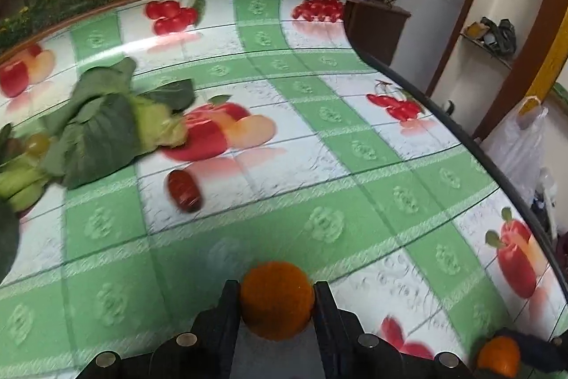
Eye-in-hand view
> Can you estimate how wide the small orange at (277,296) actually is? Roughly is fine.
30 millimeters
